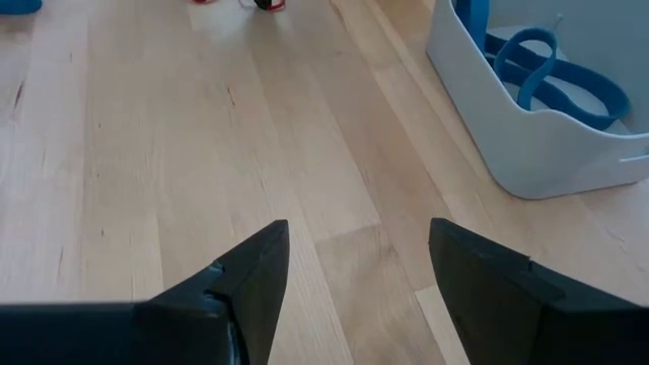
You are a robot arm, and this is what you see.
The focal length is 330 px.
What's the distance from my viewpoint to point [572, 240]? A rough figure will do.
Approx. 0.22 m.

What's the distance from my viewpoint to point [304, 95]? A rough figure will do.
Approx. 0.28 m.

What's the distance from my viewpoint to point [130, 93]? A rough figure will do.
Approx. 0.27 m.

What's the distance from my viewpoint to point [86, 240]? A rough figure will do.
Approx. 0.21 m.

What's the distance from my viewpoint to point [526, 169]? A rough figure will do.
Approx. 0.21 m.

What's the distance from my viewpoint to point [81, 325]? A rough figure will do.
Approx. 0.04 m.

